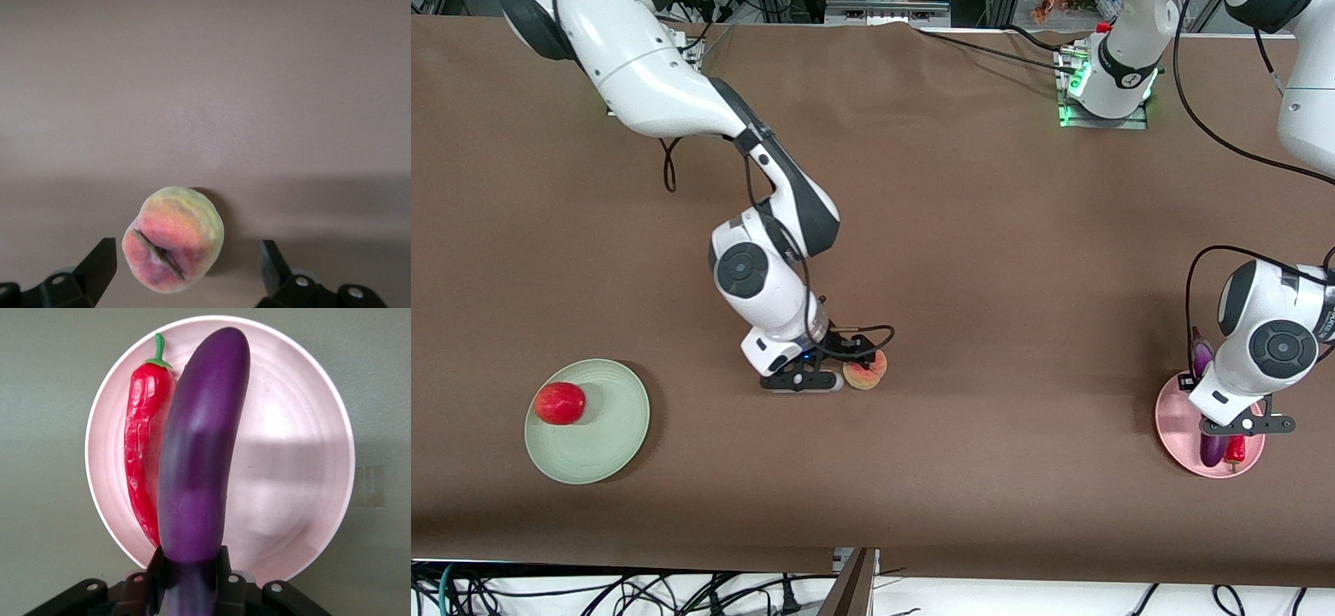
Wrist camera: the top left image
depth of point (24, 25)
Give it in inches. Answer in JSON.
=> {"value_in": 11.8}
Distance of point (261, 55) from the lens? Give it in inches. Answer in JSON.
=> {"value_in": 8.7}
distance from camera to point (374, 140)? Give it in inches. Answer in JSON.
=> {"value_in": 7.7}
What distance separates the peach at (173, 238) from the camera? Give it in inches. Answer in JSON.
=> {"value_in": 6.8}
Where along the depth axis is point (381, 186), counting from the camera? Give it in inches. Answer in JSON.
=> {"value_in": 7.6}
Please report the distance between the lens and point (197, 123). Give it in inches. Answer in JSON.
=> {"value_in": 9.4}
